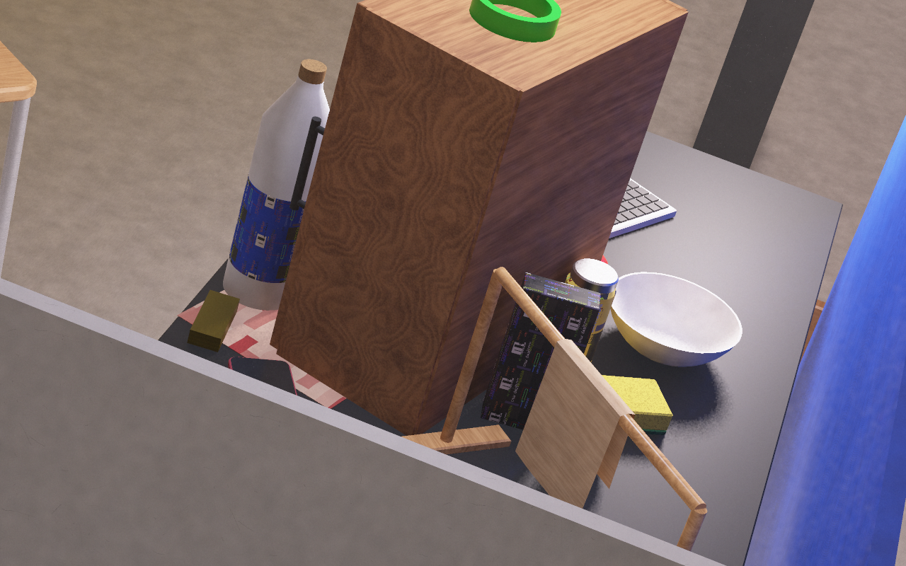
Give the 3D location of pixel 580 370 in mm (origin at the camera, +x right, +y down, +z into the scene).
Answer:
(128, 88, 2027)

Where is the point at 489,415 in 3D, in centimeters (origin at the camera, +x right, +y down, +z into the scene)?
(4.2, 15.4, 234.5)

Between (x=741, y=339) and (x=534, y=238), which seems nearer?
(x=534, y=238)

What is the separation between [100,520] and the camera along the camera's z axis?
169.0cm

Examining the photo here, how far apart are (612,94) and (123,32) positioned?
2787mm

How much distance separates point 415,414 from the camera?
2.263 meters

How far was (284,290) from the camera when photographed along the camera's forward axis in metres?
2.317

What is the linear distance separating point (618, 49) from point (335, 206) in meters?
0.356

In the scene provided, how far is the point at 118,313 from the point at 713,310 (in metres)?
1.589

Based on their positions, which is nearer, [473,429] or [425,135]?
[425,135]

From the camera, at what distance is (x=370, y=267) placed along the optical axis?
2.229 m

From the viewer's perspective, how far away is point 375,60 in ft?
6.998

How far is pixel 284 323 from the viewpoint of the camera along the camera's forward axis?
7.633 ft

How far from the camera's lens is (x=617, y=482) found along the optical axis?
7.587ft

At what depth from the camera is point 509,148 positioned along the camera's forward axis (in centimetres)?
209.3

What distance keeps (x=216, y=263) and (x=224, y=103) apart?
0.693m

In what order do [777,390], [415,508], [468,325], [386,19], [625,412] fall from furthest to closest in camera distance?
[777,390] → [468,325] → [386,19] → [625,412] → [415,508]
